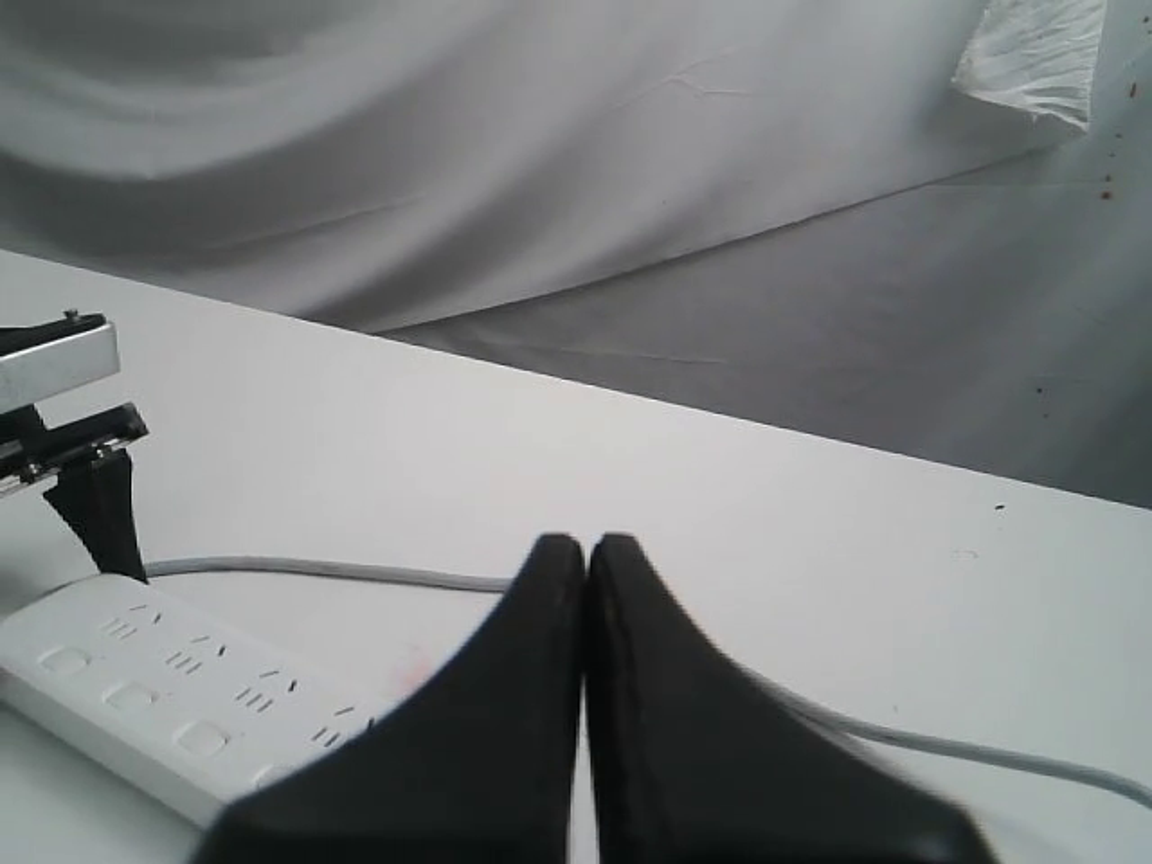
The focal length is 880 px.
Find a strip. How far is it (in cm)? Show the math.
Pixel: (162, 693)
Edge pixels: (137, 787), (217, 622)
Size in pixels = √((217 − 137)² + (787 − 622)²) = 183 px
Real size ≈ 7.7 cm
Distance = focal length × real size ÷ size in pixels = 880 × 7.7 ÷ 183 = 37.0 cm
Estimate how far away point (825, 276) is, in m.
1.17
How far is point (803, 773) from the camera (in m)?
0.06
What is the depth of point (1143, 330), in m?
1.06
